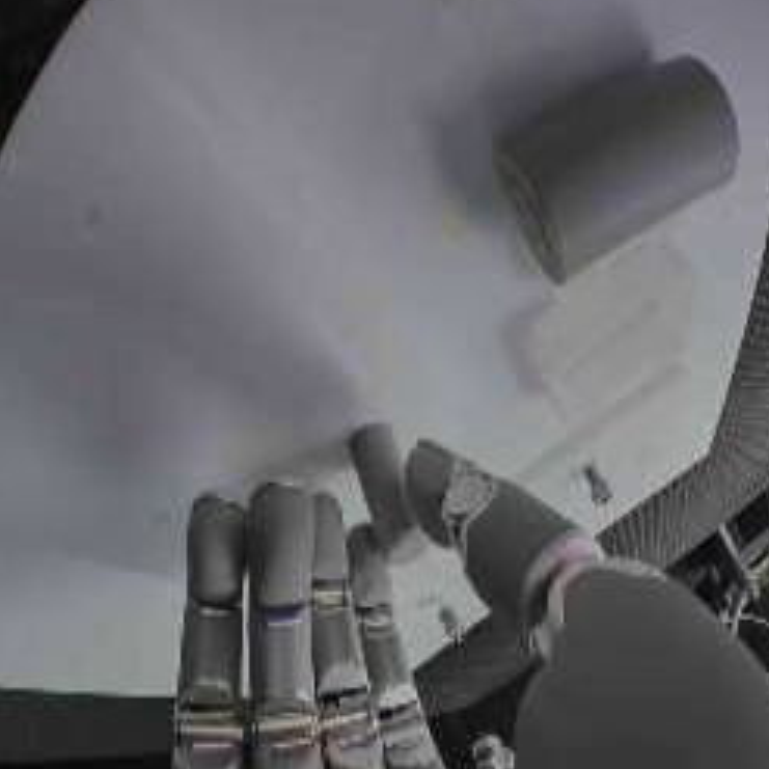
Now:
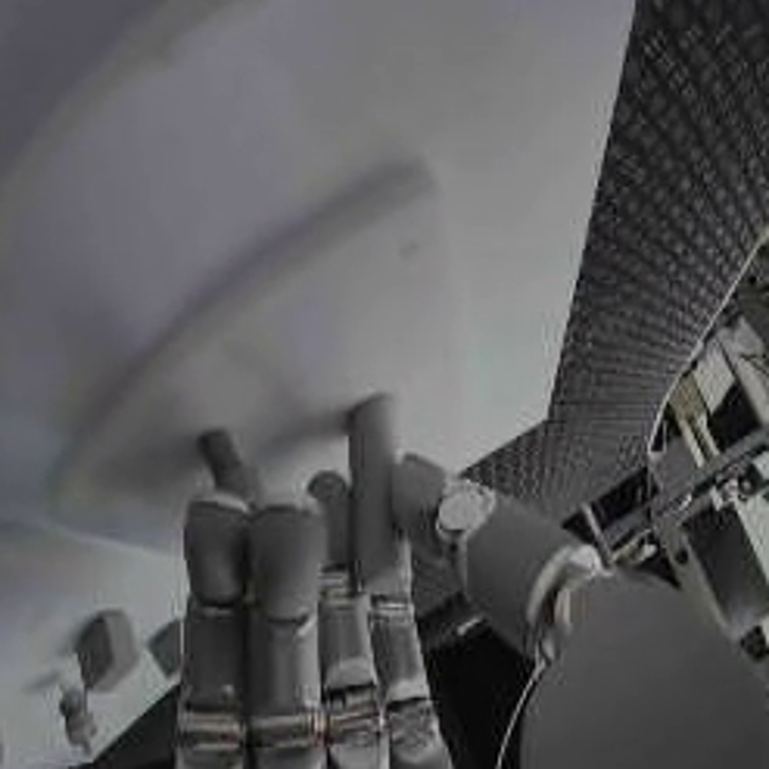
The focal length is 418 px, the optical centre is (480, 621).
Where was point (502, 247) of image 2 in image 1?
[698, 377]
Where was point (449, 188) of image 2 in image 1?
[684, 363]
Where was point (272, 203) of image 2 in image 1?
[635, 378]
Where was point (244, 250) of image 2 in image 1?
[623, 393]
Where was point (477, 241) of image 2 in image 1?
[690, 378]
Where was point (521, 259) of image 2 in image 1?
[705, 380]
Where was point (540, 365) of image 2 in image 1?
[707, 424]
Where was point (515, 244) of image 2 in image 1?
[703, 375]
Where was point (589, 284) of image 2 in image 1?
[733, 379]
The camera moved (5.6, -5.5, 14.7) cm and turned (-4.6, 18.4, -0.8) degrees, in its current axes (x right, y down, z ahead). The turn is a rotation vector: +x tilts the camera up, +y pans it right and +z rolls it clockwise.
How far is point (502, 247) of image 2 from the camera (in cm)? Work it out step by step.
In image 1: (698, 377)
Lens distortion: too large to triangulate
Depth ≈ 10.2 cm
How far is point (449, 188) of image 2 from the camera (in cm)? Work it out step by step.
In image 1: (684, 363)
Lens distortion: too large to triangulate
Depth ≈ 7.7 cm
